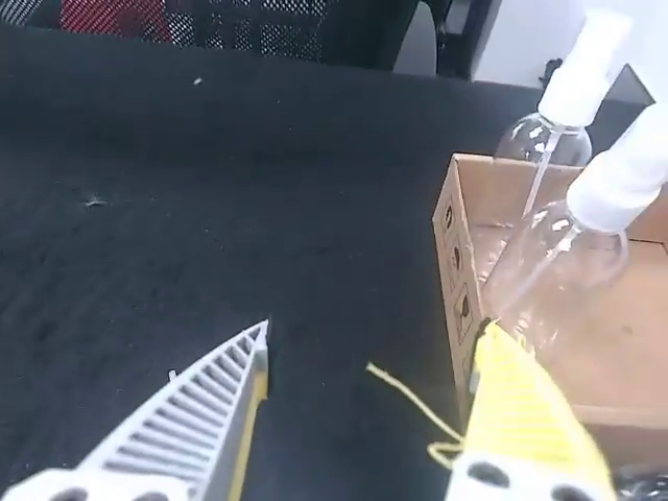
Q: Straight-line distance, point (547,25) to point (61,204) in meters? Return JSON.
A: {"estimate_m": 1.751}
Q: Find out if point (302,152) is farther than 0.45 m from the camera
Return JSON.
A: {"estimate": false}
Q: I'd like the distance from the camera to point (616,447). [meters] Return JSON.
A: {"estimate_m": 0.181}
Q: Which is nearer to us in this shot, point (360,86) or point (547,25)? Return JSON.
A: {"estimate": "point (360,86)"}
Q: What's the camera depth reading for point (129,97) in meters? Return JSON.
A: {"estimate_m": 0.362}
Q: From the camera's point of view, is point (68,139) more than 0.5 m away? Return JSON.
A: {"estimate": false}
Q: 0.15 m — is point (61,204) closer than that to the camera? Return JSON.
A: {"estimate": false}
